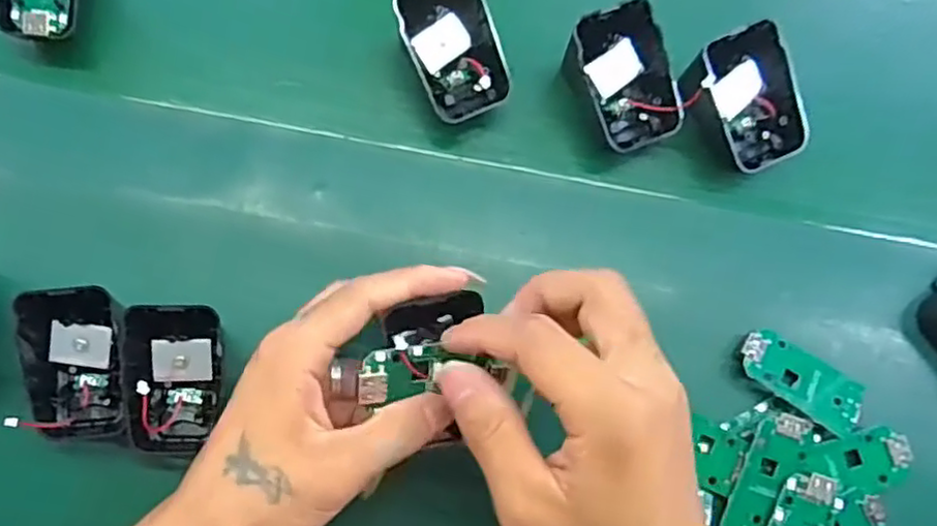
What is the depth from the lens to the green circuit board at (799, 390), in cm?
33.6
